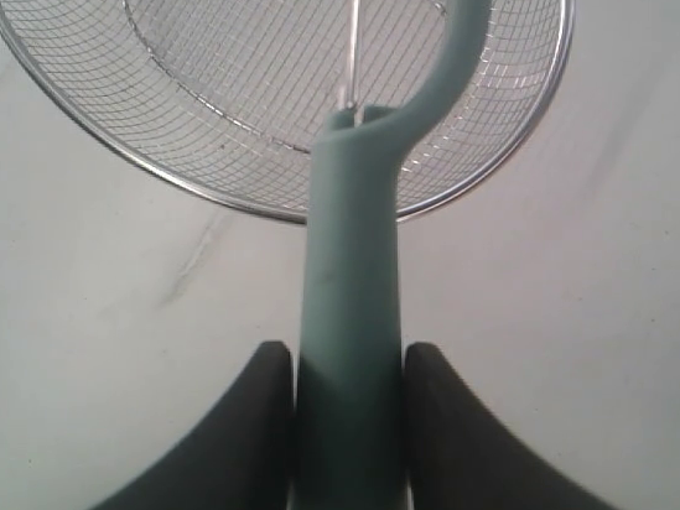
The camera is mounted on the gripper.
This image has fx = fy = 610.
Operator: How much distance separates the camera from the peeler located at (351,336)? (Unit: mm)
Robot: 108
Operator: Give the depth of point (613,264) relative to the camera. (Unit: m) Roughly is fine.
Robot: 0.30
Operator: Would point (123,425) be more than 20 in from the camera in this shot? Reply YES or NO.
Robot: NO
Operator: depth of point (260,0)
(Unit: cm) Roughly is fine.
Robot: 34
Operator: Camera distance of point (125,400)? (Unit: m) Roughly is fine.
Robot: 0.34
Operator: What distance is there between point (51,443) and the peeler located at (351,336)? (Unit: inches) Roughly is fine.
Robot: 12
